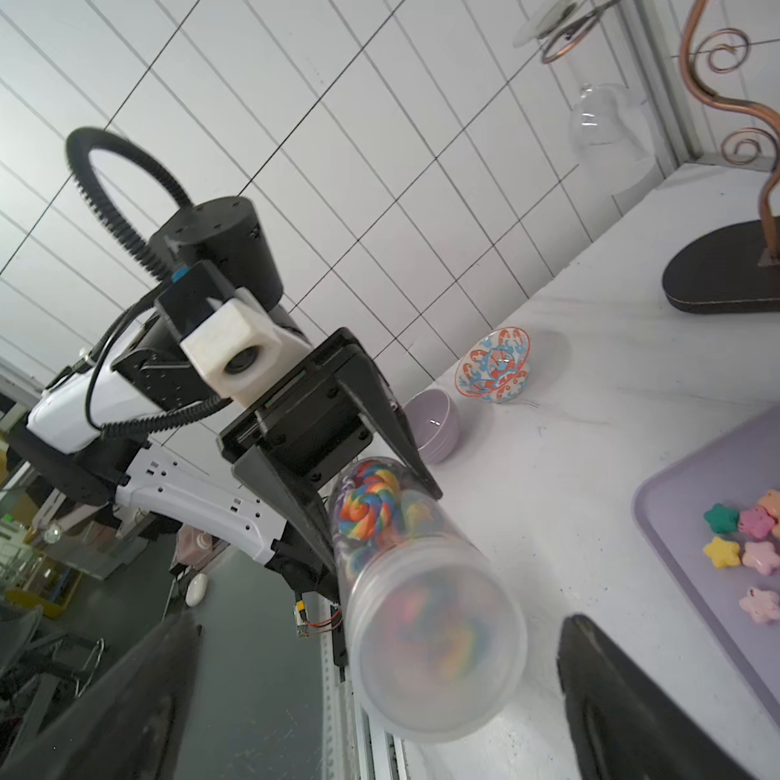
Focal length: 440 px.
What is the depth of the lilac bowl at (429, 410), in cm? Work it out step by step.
Real size ~ 10.7 cm
Opposite edges: (422, 391), (446, 456)
Apparent size = sqrt((446 - 422)**2 + (456 - 391)**2) = 69 px
Distance = focal length * real size / apparent size = 440 * 10.7 / 69 = 68.2 cm
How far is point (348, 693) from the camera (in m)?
0.528
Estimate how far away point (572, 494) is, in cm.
48.3
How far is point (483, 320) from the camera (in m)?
0.812
